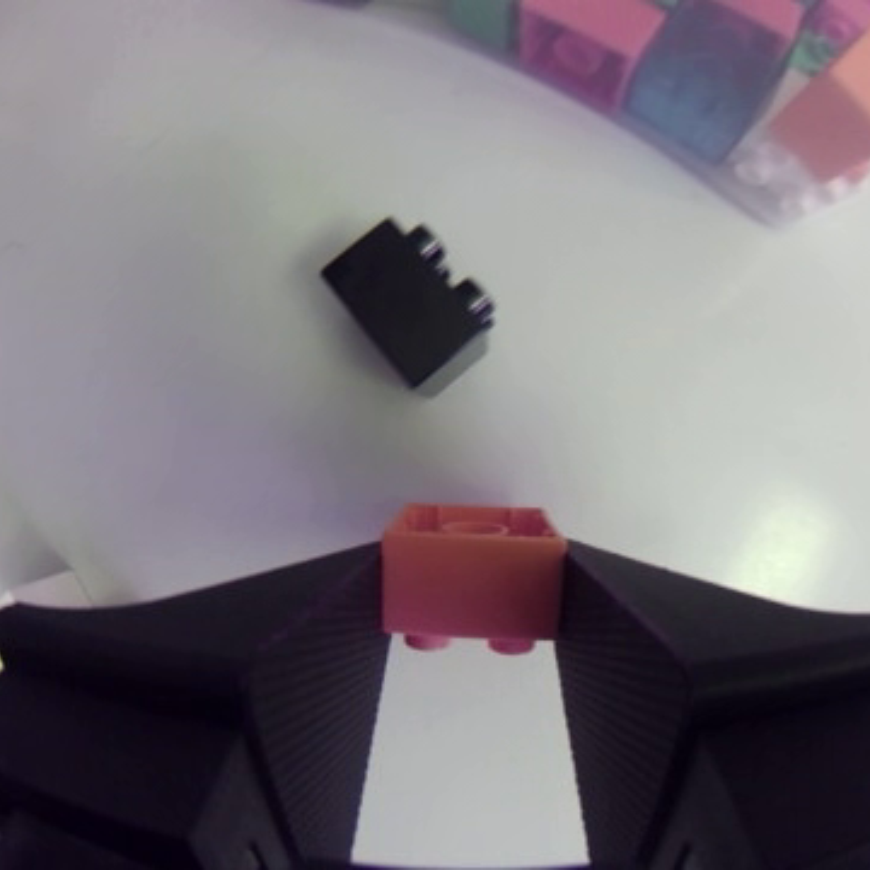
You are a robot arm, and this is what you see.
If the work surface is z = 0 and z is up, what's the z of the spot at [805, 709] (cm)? 9.5 centimeters
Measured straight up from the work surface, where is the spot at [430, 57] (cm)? 0.0 centimeters
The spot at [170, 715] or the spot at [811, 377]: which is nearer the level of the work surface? The spot at [811, 377]
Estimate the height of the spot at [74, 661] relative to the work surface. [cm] 9.9 centimeters
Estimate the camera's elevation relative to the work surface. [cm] 13.5 centimeters
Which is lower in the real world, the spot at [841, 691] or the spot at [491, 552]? The spot at [491, 552]
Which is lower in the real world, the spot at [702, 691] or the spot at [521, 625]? The spot at [521, 625]
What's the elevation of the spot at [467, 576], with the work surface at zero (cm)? 4.3 centimeters
